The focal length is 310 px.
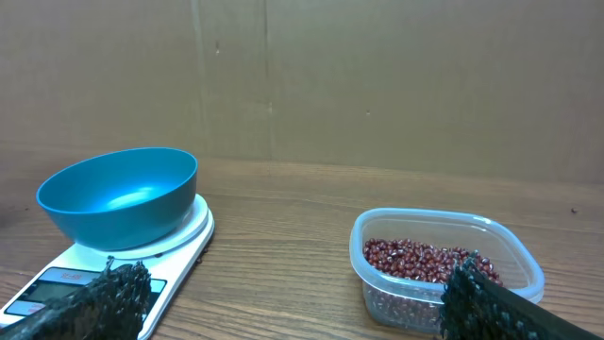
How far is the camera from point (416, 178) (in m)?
0.572

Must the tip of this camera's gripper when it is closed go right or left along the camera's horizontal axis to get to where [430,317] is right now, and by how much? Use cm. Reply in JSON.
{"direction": "right", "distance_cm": 11.3}

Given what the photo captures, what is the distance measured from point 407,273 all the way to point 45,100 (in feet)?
2.781

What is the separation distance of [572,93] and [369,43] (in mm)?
340

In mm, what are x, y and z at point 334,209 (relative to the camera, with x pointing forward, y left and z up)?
(481, -55, -64)

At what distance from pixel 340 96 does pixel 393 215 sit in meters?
0.301

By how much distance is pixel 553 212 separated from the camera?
0.466 meters

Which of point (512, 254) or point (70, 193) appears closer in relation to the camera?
point (512, 254)

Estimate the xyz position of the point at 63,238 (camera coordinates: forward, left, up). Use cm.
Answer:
(41.5, 32.2, -9.6)

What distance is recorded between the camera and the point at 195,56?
596 millimetres

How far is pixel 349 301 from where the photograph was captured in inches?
12.53

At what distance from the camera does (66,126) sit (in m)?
0.723

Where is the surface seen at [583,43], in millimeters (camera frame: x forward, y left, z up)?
(467, -436, 191)

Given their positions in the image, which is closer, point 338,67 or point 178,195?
point 178,195

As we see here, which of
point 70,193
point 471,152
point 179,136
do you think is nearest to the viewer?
point 70,193

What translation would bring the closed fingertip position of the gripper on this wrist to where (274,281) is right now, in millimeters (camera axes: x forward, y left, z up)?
(249, 28, -92)

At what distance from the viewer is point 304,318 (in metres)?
0.300

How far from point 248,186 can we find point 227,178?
57 millimetres

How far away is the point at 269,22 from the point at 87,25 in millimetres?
382

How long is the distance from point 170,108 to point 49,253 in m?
0.358

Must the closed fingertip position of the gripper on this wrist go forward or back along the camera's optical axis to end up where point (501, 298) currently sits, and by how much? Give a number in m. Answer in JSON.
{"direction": "back", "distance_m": 0.023}

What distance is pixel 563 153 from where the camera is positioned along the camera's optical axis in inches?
21.10

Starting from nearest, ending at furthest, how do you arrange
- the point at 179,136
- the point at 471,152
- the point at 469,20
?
the point at 469,20, the point at 471,152, the point at 179,136

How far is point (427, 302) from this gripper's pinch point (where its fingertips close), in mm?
192

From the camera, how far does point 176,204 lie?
339mm

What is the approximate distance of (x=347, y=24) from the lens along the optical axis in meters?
0.522

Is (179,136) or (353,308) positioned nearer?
(353,308)
